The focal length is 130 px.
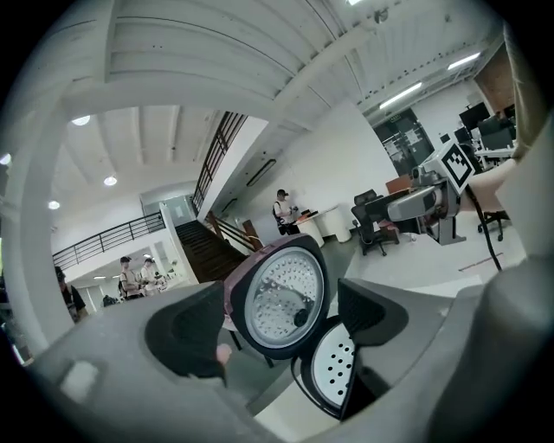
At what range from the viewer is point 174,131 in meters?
3.058

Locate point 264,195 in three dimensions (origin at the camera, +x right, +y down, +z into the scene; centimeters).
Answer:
(-42.2, -63.4, 377.6)

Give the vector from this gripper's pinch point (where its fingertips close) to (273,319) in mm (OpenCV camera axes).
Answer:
(-18, 159, 120)

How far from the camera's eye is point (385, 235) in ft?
6.115

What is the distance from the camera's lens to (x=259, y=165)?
128.36 inches

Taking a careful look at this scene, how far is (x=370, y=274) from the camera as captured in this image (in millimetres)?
1522

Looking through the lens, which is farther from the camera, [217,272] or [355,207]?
[217,272]

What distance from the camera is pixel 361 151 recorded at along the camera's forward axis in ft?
6.722

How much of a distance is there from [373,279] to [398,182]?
67.26 inches

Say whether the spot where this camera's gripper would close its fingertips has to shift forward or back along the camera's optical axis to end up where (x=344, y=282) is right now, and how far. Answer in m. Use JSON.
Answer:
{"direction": "back", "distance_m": 0.033}

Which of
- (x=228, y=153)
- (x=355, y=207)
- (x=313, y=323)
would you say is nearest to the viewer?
(x=313, y=323)

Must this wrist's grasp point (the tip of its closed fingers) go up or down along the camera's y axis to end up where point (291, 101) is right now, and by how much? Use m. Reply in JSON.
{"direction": "up", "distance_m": 1.749}

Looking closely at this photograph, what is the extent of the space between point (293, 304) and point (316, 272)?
103mm

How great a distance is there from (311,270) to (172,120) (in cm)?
502.0

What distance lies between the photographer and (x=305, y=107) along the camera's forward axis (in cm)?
190.6

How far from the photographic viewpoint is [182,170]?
4518mm

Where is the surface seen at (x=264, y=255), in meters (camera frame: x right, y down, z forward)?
(-0.026, 0.071, 0.234)

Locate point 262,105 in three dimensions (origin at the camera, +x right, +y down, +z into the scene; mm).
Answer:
(-206, -1427, 1358)

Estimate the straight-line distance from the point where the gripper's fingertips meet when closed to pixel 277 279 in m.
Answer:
0.162

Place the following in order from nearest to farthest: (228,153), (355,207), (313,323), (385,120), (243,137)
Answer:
(313,323)
(355,207)
(243,137)
(228,153)
(385,120)

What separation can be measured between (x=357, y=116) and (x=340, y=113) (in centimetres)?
32.9

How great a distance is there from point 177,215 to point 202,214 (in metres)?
1.350

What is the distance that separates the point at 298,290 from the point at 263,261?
13.3 cm

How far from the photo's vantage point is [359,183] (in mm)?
2238

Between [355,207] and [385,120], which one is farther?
[385,120]

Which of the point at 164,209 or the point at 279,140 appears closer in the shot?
the point at 164,209

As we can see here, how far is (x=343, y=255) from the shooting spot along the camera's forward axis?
202.1cm
